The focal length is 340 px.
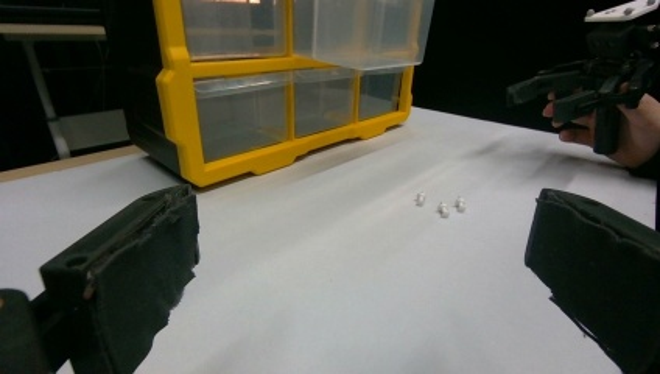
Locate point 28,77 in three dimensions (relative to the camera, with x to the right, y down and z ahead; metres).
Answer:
(-1.154, -0.421, 1.284)

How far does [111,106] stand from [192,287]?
5.511 ft

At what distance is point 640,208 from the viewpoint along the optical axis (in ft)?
1.13

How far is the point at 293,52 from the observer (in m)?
0.37

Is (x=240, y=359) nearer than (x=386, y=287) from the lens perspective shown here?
Yes

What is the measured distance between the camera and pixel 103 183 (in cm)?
34.5

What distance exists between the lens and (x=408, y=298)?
217mm

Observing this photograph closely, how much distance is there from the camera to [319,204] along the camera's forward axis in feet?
1.06

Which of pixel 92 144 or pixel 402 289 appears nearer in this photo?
pixel 402 289

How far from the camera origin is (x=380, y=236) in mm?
279

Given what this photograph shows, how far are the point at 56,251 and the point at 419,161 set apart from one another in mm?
374

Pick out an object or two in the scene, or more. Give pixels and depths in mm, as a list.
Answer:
- organizer [234, 86]: 319 mm

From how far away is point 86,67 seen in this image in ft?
4.68

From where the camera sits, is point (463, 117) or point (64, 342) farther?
point (463, 117)

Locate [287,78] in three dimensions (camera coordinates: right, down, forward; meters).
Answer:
(-0.046, -0.117, 0.365)

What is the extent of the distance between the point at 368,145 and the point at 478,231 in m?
0.22

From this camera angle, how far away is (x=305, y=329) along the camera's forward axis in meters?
0.19

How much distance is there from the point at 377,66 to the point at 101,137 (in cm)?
163.3
